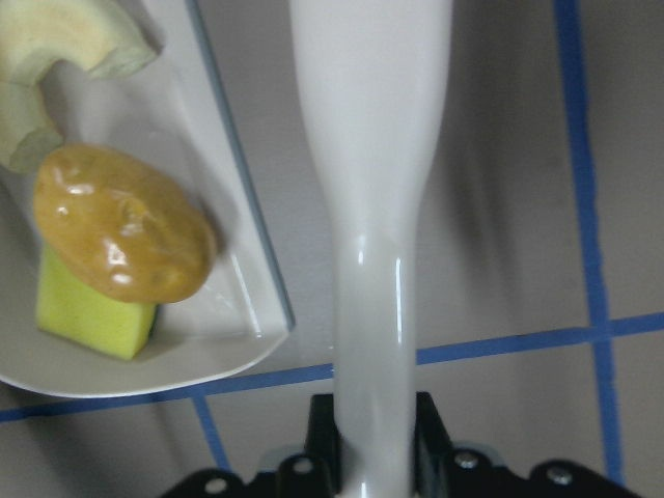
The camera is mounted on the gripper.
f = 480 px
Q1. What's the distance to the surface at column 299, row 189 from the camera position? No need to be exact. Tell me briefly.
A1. It's roughly 26 centimeters from the lens.

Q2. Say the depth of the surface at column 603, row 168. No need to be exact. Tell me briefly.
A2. 22 centimeters or so.

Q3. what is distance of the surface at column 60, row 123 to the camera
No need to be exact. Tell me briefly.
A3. 27 centimeters from the camera.

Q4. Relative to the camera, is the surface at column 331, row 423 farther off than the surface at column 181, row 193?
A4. Nope.

